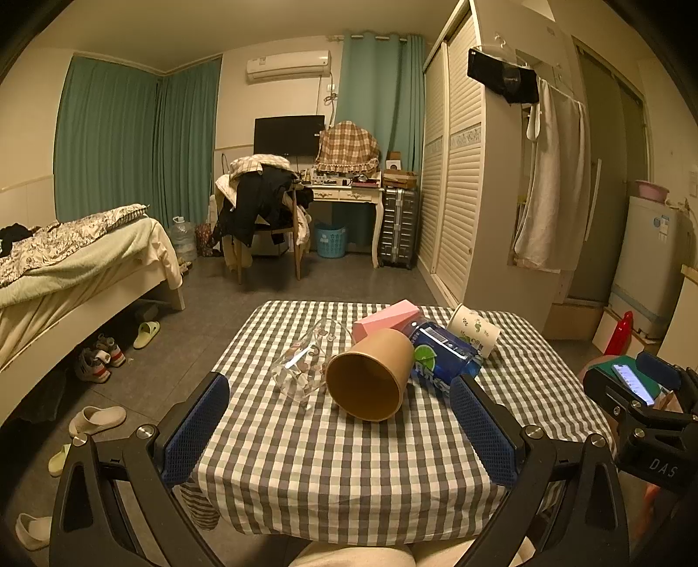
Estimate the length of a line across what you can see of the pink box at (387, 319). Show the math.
Real span ≈ 10.8 cm
Opposite edges: (352, 336), (417, 307)
Span in the image = √((417 - 352)² + (336 - 307)²) = 71 px
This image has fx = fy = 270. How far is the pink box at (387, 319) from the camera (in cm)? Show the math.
Distance = focal length × real span / span in the image = 270 × 10.8 / 71 = 41.1 cm
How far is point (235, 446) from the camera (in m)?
0.231
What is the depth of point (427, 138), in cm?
202.7
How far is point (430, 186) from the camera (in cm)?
201.6
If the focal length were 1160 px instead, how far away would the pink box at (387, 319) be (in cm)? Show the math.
Distance = focal length × real span / span in the image = 1160 × 10.8 / 71 = 176.5 cm
